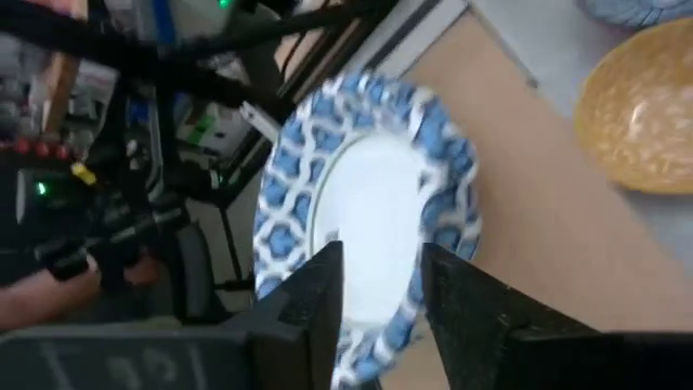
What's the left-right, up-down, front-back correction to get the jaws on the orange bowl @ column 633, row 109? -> 22.5 cm to the right, 2.2 cm up, 19.7 cm forward
